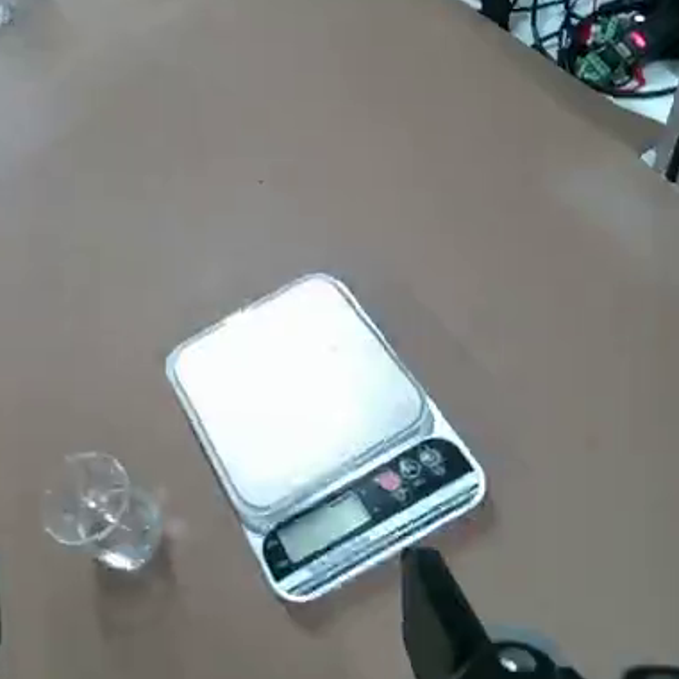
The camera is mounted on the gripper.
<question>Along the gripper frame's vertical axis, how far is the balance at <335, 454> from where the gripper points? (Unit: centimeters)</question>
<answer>Go 6.9 cm down.</answer>
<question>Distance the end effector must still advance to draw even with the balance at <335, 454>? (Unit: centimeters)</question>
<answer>Looks like 27.6 cm.</answer>
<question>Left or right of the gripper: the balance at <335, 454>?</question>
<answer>I'm going with right.</answer>
